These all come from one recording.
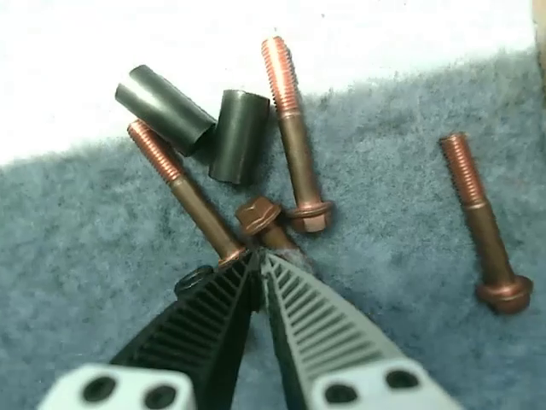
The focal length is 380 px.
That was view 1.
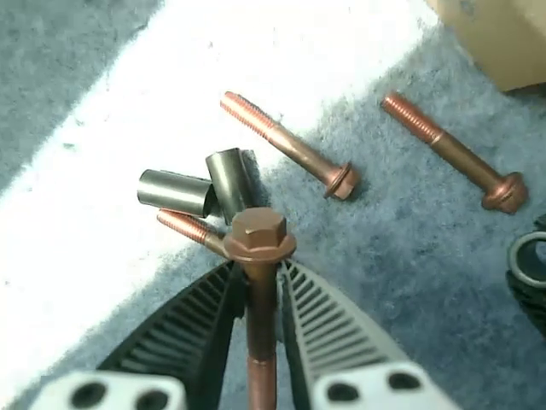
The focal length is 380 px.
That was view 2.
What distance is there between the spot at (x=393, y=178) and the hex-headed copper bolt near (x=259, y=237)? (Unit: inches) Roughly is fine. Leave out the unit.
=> 4
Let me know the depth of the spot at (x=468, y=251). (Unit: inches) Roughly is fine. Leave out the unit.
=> 7
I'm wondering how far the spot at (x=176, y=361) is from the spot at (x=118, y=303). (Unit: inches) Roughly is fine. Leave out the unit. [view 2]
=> 6
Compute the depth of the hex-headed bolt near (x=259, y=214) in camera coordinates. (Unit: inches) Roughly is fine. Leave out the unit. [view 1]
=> 6
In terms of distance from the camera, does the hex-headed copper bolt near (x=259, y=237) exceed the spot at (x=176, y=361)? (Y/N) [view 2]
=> Y
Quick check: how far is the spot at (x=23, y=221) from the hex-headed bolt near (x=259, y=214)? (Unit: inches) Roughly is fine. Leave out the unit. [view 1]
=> 4
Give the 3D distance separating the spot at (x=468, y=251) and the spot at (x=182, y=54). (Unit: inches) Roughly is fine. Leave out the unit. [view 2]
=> 7
